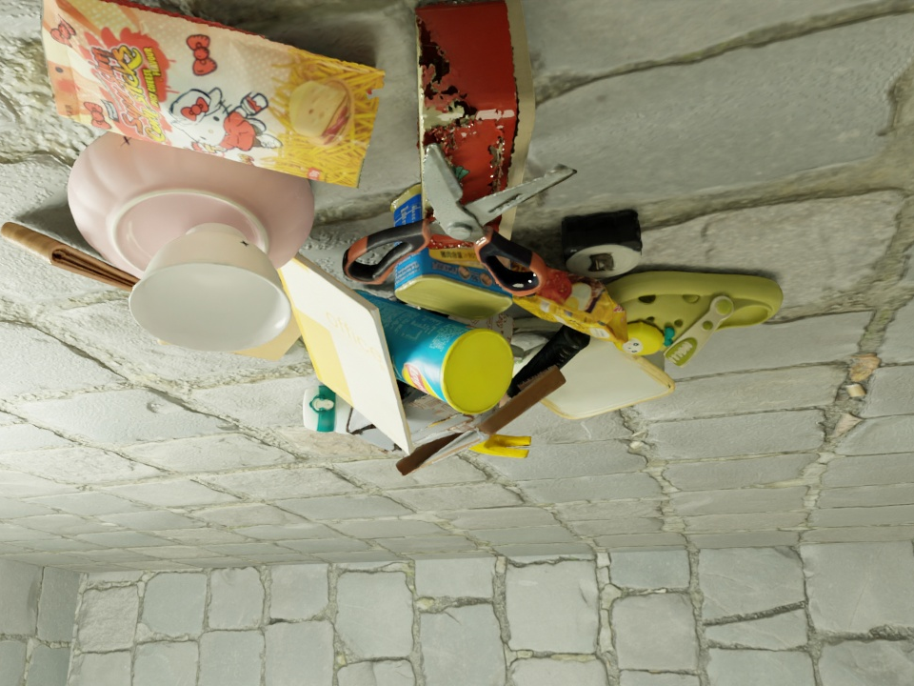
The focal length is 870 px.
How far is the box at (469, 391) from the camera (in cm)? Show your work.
Edge pixels: (388, 350), (576, 350)
Actual span parallel to the image plane ≈ 19.6 cm
Apparent span = 576 - 388 = 188 px
Depth = focal length * actual span / apparent span = 870 * 19.6 / 188 = 90.7 cm
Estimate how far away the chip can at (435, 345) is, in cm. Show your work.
Edge pixels: (358, 292), (505, 338)
Actual span parallel to the image plane ≈ 14.0 cm
Apparent span = sqrt((505 - 358)^2 + (338 - 292)^2) = 154 px
Depth = focal length * actual span / apparent span = 870 * 14.0 / 154 = 79.1 cm
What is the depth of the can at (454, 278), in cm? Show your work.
Edge pixels: (393, 200), (489, 317)
Actual span parallel to the image plane ≈ 12.3 cm
Apparent span = sqrt((489 - 393)^2 + (317 - 200)^2) = 151 px
Depth = focal length * actual span / apparent span = 870 * 12.3 / 151 = 70.9 cm
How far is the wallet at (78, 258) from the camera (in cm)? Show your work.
Edge pixels: (0, 228), (132, 288)
Actual span parallel to the image plane ≈ 12.6 cm
Apparent span = sqrt((132 - 0)^2 + (288 - 228)^2) = 145 px
Depth = focal length * actual span / apparent span = 870 * 12.6 / 145 = 75.6 cm
